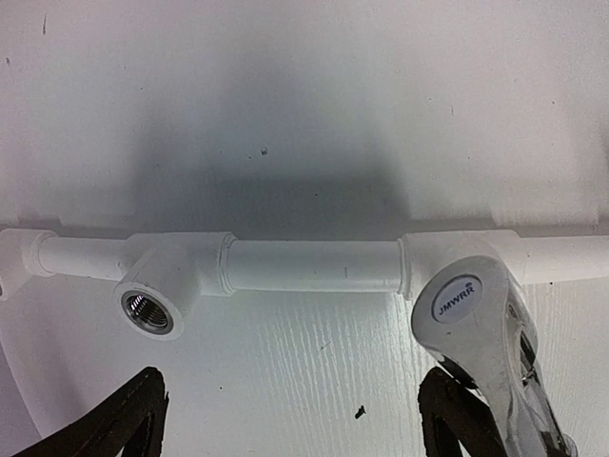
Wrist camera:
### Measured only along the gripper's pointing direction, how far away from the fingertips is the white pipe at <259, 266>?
About 0.068 m.

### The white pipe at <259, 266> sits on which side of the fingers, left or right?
Left.

